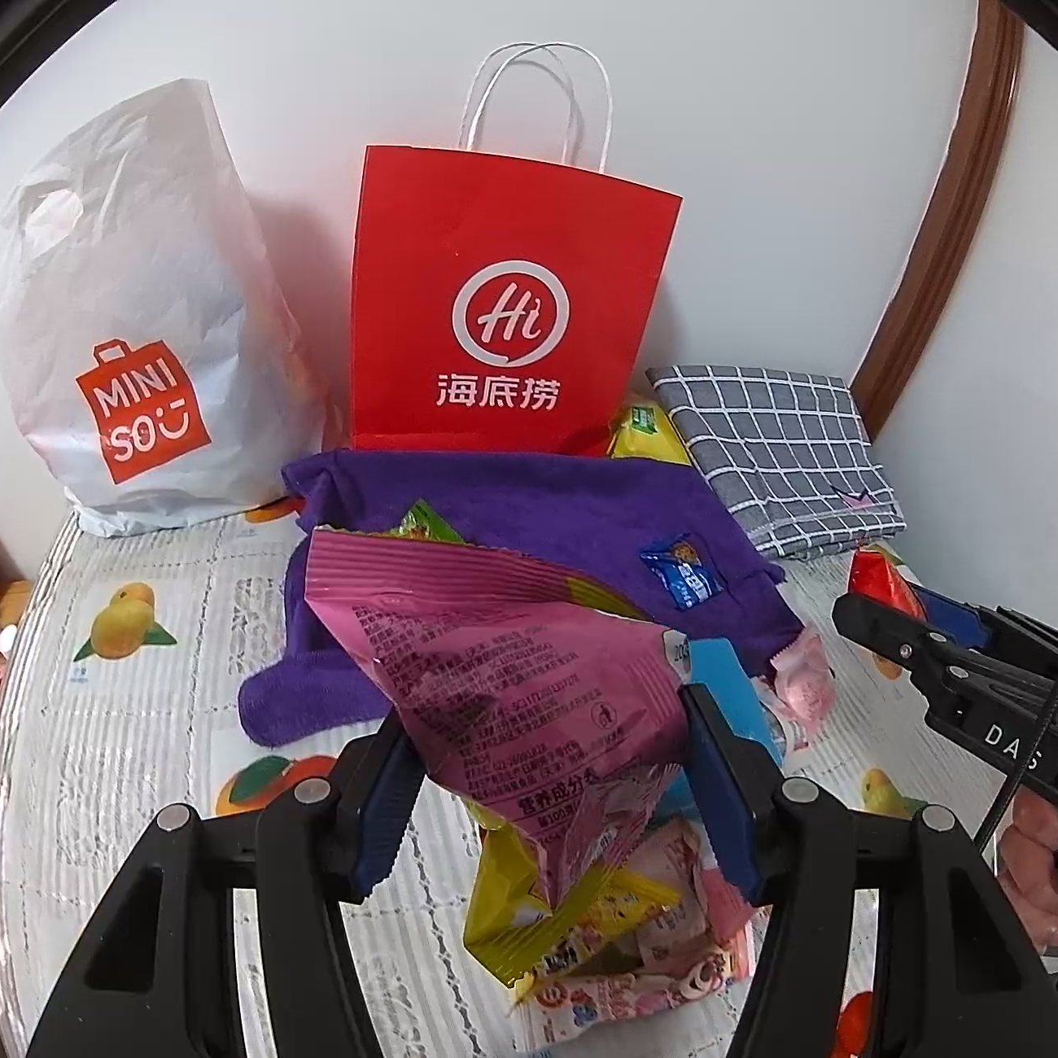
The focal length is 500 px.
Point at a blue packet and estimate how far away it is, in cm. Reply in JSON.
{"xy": [678, 563], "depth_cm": 37.9}
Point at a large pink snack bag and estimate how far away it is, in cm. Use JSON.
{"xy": [538, 706], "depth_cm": 9.3}
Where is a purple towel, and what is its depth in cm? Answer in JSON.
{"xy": [579, 512], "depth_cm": 42.4}
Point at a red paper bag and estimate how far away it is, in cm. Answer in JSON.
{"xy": [502, 281], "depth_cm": 30.5}
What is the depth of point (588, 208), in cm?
28.0
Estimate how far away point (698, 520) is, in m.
0.425
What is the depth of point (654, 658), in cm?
10.9
